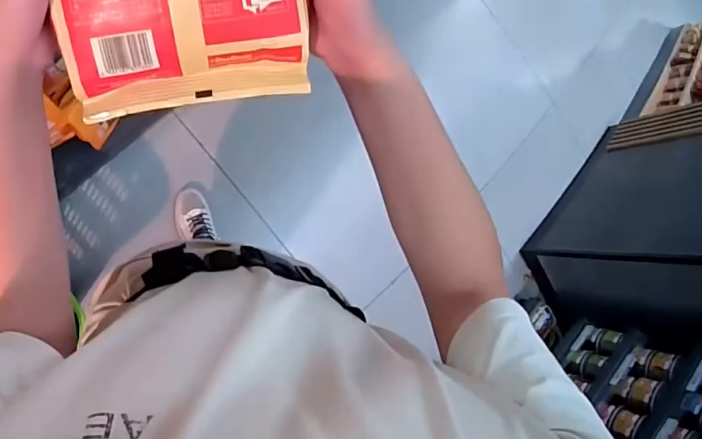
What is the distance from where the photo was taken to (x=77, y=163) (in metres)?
1.13

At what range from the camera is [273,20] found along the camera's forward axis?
0.26 metres

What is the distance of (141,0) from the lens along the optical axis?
224 mm

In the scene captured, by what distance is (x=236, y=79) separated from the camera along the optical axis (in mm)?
277

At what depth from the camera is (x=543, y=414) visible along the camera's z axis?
0.25 metres

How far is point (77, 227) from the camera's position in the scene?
118.3cm

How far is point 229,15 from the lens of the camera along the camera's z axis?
242mm

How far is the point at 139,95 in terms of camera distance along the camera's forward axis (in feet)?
0.87

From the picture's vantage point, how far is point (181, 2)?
0.23 meters
